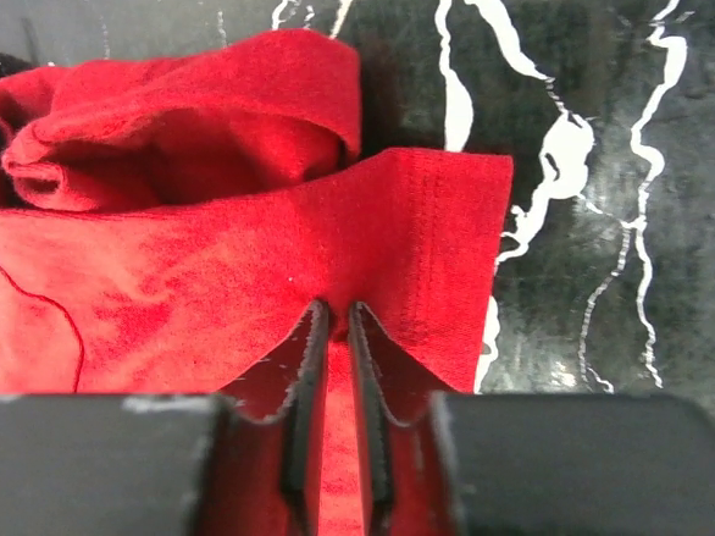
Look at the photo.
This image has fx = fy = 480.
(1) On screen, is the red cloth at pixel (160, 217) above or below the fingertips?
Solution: Above.
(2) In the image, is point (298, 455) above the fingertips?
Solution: No.
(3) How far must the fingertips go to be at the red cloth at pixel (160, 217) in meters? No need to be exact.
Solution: 0.06 meters.
